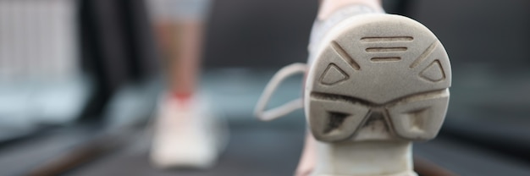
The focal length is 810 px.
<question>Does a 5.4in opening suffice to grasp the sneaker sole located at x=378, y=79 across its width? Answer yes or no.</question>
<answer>yes</answer>
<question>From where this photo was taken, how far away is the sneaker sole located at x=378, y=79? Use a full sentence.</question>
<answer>The distance from the camera to the sneaker sole located at x=378, y=79 is 20.5in.</answer>
